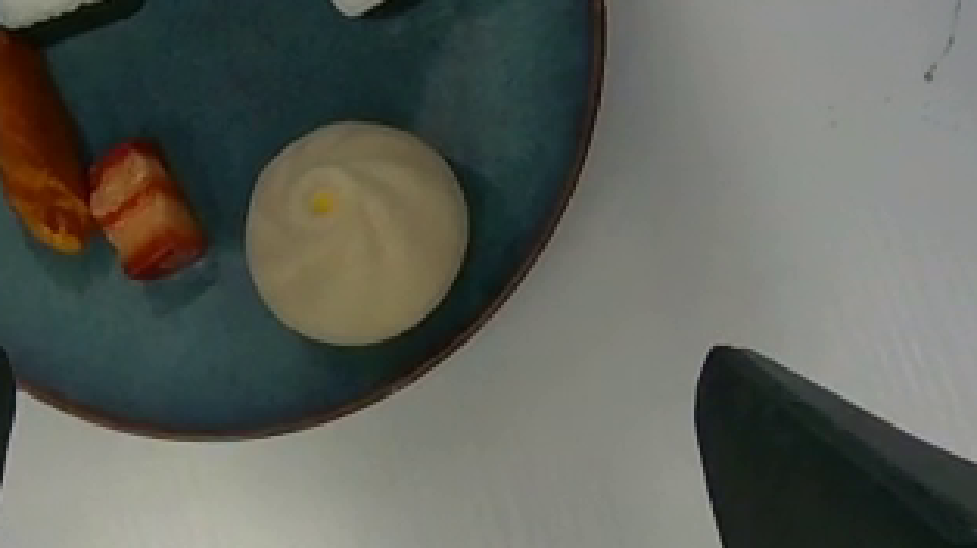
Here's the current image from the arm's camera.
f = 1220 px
would the food @ (356, 213) be more than 3.7 cm across
yep
How far into the scene is the food @ (356, 213), counting from the camera? In cm, please. Tell me briefly.
From where the picture was taken, the food @ (356, 213) is about 29.9 cm away.
How far away from the viewer does the dark teal plate @ (238, 57) sit? In cm, please. Tell me briefly.
From the viewpoint of this photo, the dark teal plate @ (238, 57) is 35.0 cm away.
